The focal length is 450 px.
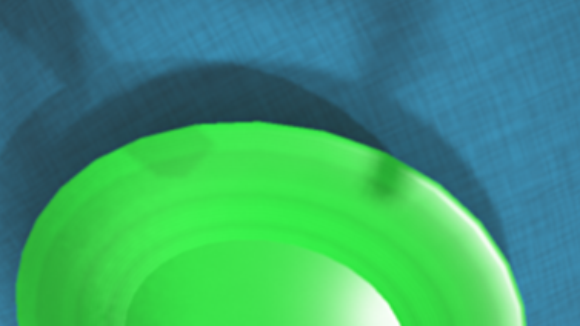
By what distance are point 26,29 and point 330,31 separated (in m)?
0.120

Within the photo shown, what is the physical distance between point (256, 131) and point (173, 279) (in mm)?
80

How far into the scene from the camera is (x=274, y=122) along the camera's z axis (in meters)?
0.160

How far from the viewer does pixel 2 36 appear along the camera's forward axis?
15.9 cm

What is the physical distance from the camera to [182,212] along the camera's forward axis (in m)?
0.162

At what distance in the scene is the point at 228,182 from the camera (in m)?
0.152

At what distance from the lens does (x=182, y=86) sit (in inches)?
6.27

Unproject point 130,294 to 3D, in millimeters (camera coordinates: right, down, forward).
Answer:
(-69, 57, 182)

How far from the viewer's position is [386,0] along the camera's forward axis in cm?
14.4

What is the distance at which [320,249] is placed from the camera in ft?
0.546

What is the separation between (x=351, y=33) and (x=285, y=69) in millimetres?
26

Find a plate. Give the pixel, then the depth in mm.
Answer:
(257, 303), 177 mm

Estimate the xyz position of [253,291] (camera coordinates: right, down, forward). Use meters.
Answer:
(-0.014, 0.051, 0.176)

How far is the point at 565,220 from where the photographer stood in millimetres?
158
